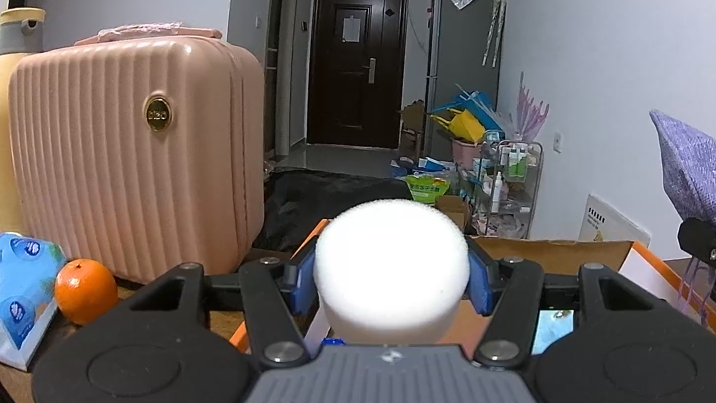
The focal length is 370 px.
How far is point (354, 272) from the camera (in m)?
0.12
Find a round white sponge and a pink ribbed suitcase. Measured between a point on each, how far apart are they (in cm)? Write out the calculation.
Round white sponge: at (390, 271), depth ≈ 11.5 cm
Pink ribbed suitcase: at (134, 159), depth ≈ 24.9 cm
Gap in the image plane ≈ 21.4 cm
Depth gap = 24.9 − 11.5 = 13.4 cm
Total distance = √(gap in the image plane² + depth gap²) = √(21.4² + 13.4²) = 25.2 cm
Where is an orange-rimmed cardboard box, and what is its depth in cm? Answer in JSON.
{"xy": [553, 248], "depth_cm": 33.1}
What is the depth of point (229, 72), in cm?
27.9
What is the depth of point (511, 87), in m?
2.43
